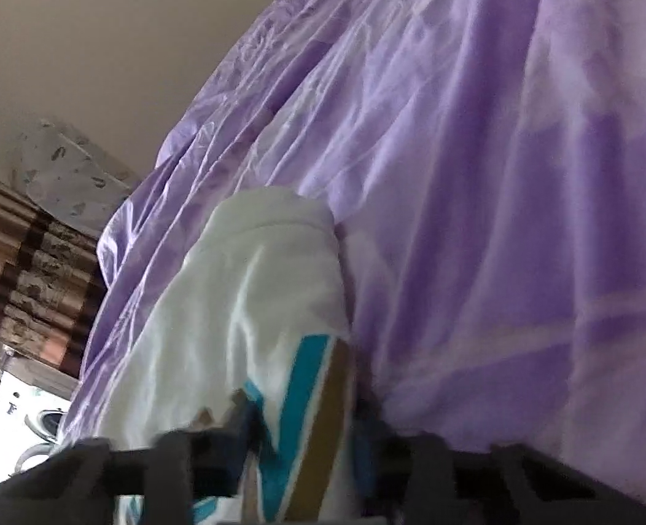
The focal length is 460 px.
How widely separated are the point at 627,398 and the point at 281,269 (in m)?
0.11

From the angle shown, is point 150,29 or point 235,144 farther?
point 150,29

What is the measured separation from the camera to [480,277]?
0.386 ft

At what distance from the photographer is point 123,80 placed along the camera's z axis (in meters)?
1.52

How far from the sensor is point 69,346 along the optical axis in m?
1.40

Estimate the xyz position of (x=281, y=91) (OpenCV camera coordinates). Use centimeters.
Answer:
(-3.6, -15.4, 39.4)

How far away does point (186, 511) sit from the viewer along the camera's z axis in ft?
0.20

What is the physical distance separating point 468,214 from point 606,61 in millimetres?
63

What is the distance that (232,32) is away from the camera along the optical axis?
1425 mm

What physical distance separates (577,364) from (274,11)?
0.71 metres

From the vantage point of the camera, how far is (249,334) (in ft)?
0.45

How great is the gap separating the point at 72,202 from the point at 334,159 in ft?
5.72

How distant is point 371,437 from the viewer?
3.64 inches

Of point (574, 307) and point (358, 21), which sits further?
point (358, 21)

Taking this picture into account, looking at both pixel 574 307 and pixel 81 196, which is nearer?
pixel 574 307

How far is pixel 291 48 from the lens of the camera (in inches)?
17.25

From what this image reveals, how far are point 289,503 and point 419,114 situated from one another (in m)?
0.15

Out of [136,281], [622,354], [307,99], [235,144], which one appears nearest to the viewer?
[622,354]

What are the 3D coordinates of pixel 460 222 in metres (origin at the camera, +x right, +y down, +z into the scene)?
(0.040, -0.012, 0.131)

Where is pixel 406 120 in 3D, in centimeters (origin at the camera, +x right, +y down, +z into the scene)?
(3.5, -5.9, 18.4)

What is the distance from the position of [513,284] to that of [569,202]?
0.082 ft

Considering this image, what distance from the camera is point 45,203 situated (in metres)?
1.60

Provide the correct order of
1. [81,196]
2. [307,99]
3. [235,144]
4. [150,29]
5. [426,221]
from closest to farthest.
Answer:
1. [426,221]
2. [307,99]
3. [235,144]
4. [150,29]
5. [81,196]
